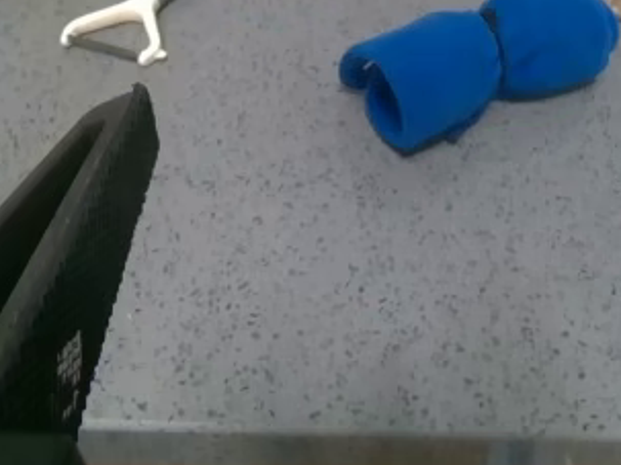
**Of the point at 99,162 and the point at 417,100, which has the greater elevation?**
point at 99,162

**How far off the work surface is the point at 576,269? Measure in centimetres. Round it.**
0

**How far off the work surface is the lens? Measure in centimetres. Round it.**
26

